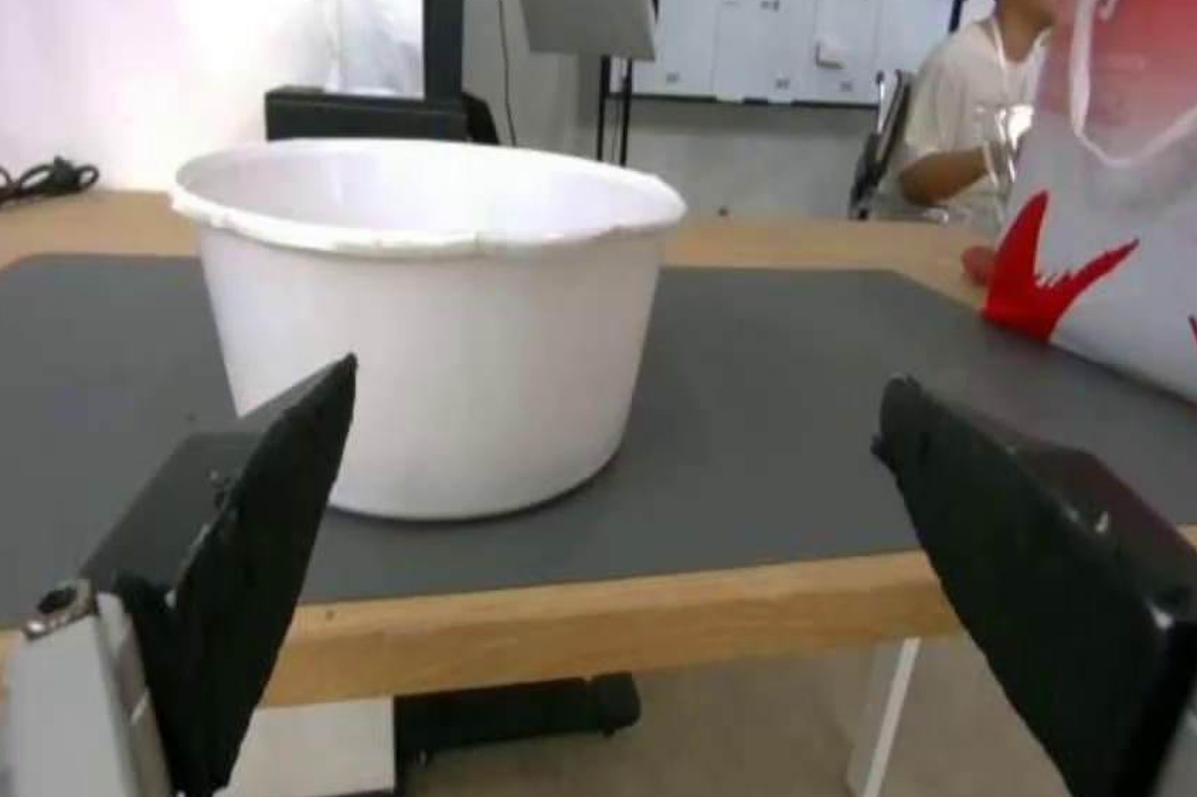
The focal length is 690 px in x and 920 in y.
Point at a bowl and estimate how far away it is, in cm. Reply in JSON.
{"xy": [437, 343], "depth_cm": 26.1}
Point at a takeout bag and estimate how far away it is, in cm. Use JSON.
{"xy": [1131, 173], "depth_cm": 45.6}
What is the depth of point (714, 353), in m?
0.49
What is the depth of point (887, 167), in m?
2.13
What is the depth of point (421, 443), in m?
0.28
